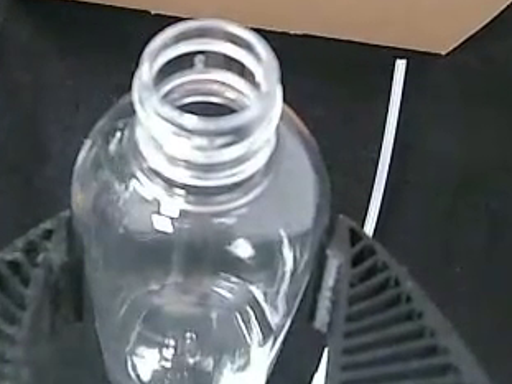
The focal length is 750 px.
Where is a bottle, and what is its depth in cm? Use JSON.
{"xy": [203, 185], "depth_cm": 11.0}
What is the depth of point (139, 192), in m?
0.12
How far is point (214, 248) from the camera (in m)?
0.12
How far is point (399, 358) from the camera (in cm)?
9.8
